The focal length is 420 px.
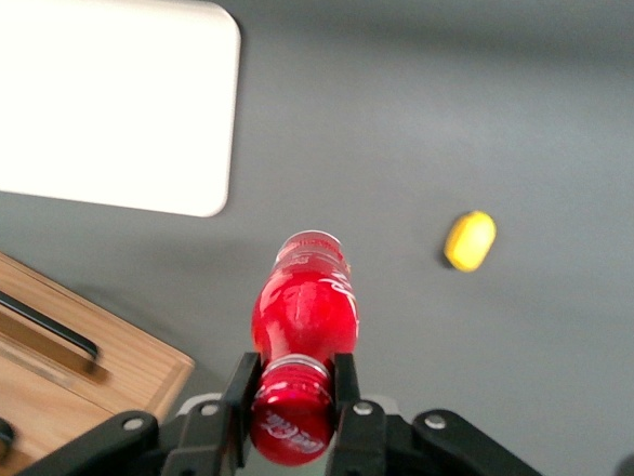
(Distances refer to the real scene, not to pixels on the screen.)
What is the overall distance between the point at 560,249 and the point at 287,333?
0.571m

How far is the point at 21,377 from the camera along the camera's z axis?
0.454 metres

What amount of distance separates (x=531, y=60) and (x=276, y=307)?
543 mm

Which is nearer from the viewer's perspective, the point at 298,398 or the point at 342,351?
the point at 298,398

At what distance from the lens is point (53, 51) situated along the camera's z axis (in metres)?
0.533

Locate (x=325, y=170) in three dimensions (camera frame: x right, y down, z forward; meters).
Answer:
(0.011, -0.093, 0.574)

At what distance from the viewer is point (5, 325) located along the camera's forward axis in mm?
494

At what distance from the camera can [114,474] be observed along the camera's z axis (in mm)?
96

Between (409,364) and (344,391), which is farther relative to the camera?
(409,364)

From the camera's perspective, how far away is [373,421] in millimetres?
103

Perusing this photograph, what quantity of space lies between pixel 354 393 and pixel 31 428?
1.480 feet

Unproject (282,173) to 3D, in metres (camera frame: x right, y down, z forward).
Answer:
(-0.047, -0.089, 0.574)

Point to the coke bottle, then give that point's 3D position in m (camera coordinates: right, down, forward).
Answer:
(302, 309), at (-0.006, 0.030, 0.177)

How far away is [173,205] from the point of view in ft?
1.898

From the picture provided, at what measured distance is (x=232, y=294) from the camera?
0.612 m

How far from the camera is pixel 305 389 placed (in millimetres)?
130

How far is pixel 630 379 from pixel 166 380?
2.315 feet

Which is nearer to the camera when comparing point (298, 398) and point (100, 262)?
point (298, 398)
